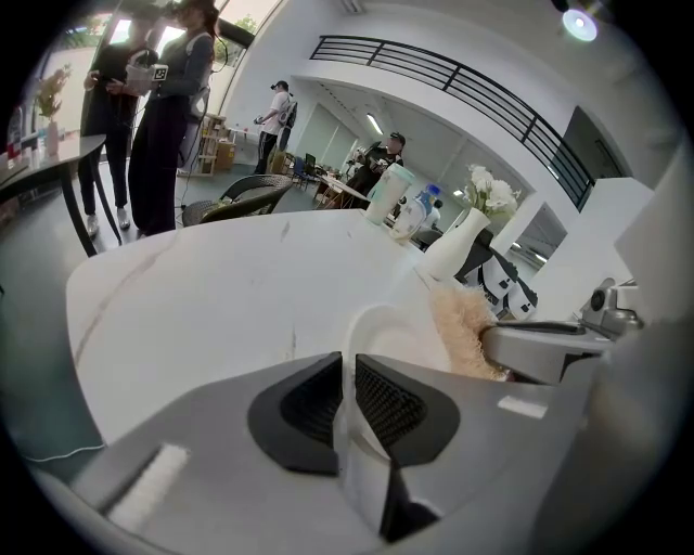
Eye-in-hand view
1. The spot at (321,149) is how far from the camera, in inches? Just the number.
179.0
2. At which pixel can you see the plate, and how far away, in inches?
(392,330), 6.9 in
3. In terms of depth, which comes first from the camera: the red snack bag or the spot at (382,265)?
red snack bag not found
